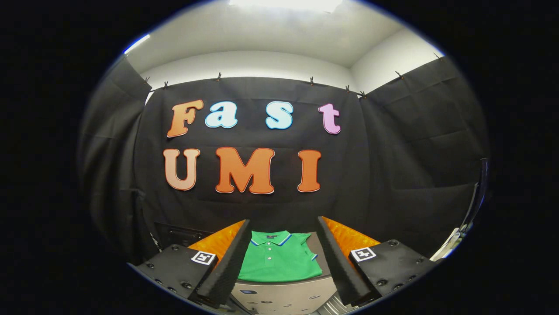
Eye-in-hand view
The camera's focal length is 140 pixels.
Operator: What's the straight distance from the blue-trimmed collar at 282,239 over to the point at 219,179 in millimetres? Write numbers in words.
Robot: six hundred sixty-three millimetres
